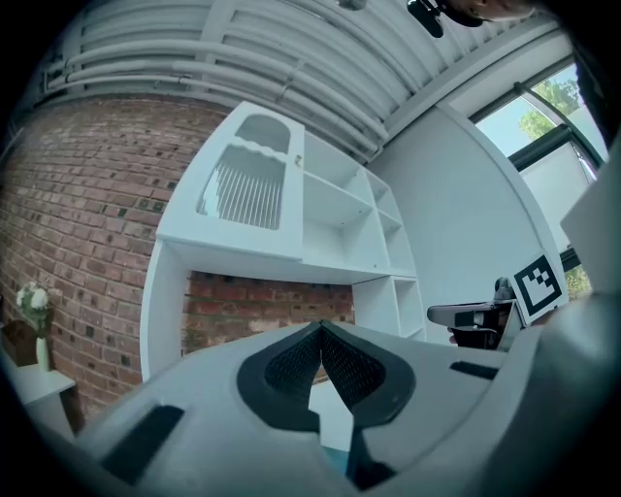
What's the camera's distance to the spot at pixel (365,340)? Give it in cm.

Close to 7.6 centimeters.

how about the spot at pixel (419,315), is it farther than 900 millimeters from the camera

No.

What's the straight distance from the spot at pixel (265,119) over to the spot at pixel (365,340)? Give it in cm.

approx 69.4 centimeters

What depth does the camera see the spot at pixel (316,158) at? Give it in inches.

About 27.9 inches.

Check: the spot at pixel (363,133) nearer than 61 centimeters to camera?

No.

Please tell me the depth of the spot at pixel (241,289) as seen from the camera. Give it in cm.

About 50.4 centimeters from the camera.

